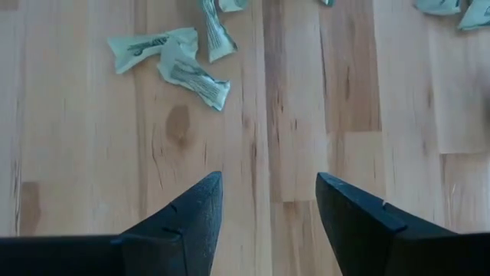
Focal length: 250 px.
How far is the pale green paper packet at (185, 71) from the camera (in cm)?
18.4
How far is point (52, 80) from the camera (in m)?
0.183
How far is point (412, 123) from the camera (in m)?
0.190
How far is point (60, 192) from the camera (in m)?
0.178
